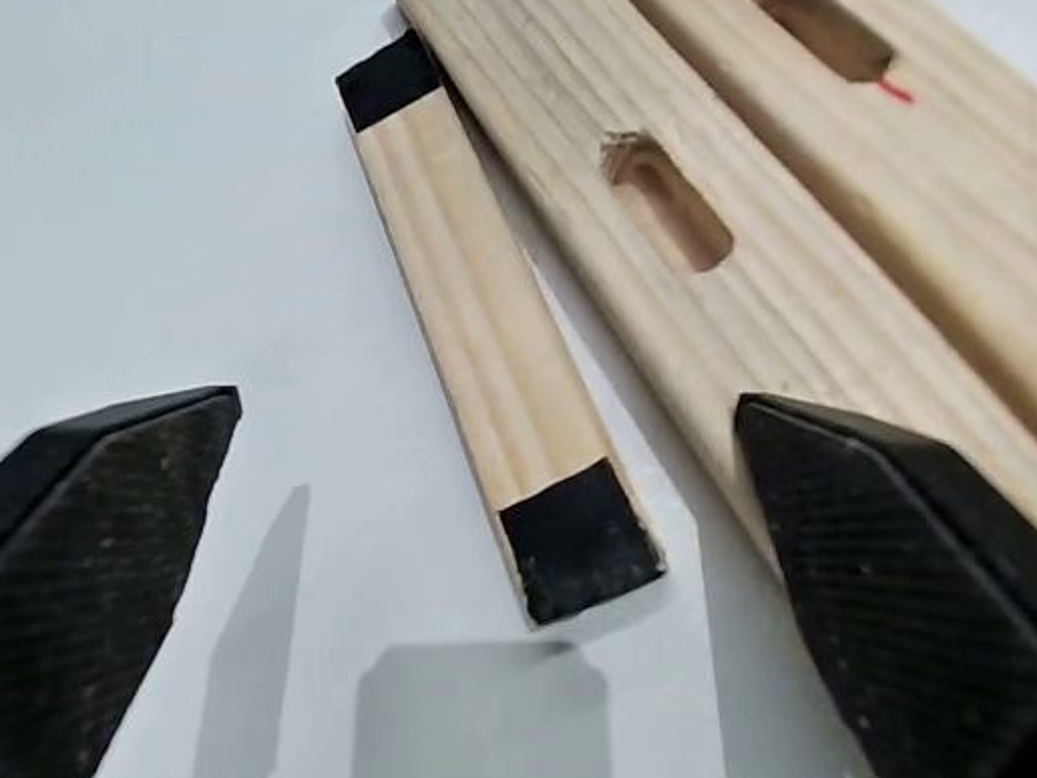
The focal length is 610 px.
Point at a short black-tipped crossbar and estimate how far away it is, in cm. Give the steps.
Pixel: (489, 356)
Edges: (428, 349), (546, 301)
Size in pixels = √((546 - 428)² + (349 - 301)²) = 127 px
True size ≈ 2.6 cm
Depth = focal length · true size / size in pixels = 610 · 2.6 / 127 = 12.5 cm
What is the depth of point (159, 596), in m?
0.077
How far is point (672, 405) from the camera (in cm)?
10.7
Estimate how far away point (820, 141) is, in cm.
11.2
